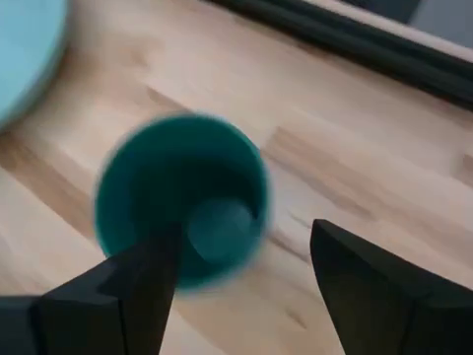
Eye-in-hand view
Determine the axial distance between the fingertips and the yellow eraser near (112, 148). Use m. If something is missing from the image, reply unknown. unknown
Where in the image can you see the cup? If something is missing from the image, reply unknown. (184, 201)
